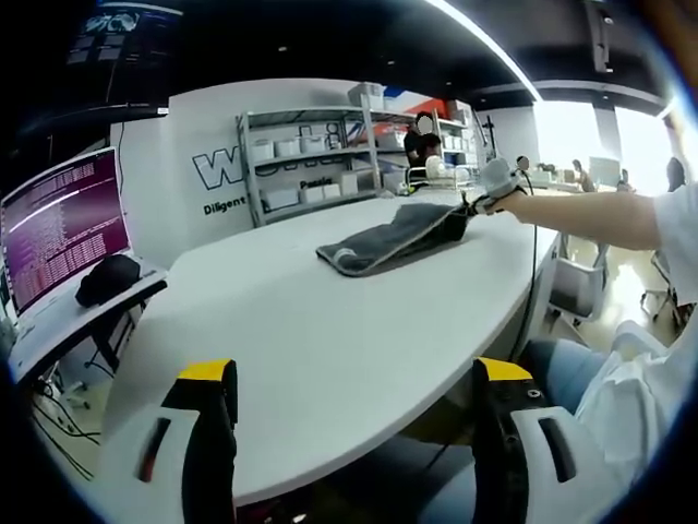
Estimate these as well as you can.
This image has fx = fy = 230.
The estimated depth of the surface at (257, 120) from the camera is 6.9 feet.
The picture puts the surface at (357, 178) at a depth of 10.0 feet.
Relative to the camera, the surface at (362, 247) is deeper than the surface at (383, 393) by 1.0 feet.
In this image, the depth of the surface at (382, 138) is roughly 10.3 feet.
